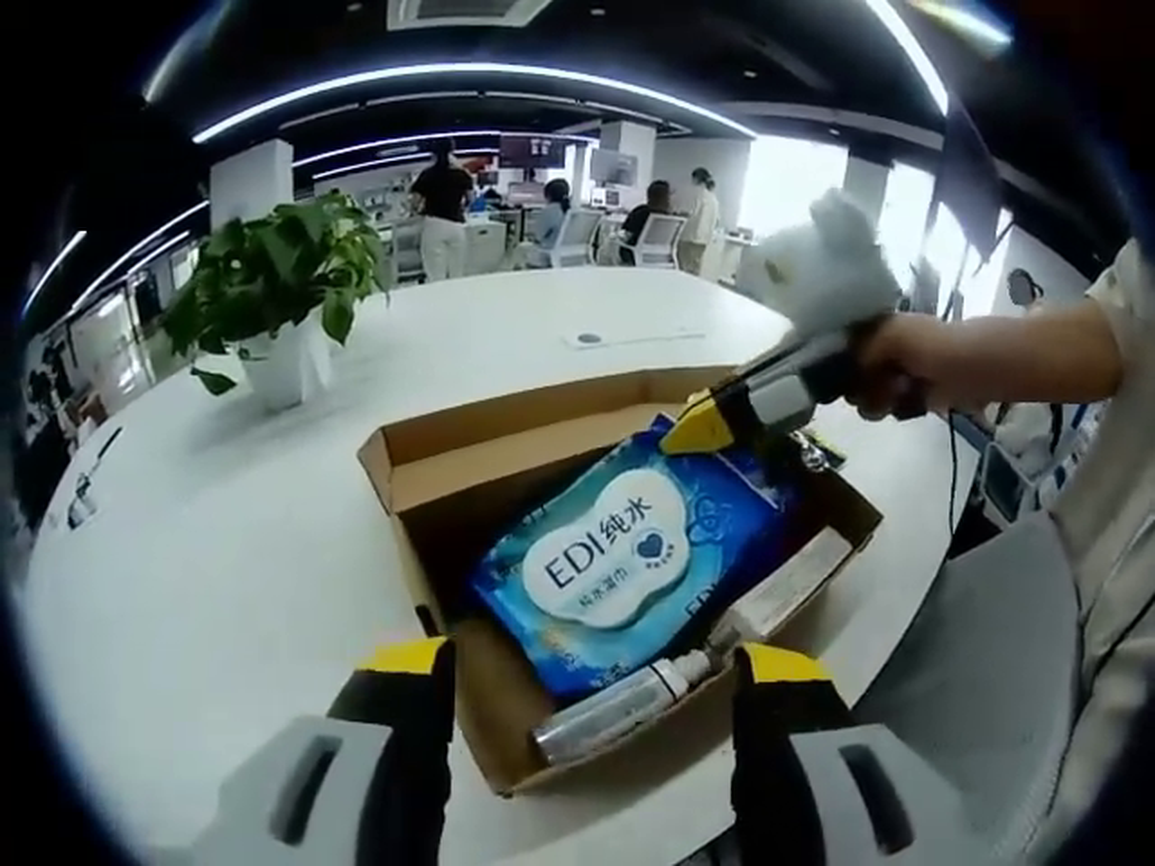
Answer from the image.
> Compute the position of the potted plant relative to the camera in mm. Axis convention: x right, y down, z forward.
(-344, -257, 301)
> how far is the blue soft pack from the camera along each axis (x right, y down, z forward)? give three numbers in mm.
(9, 55, 212)
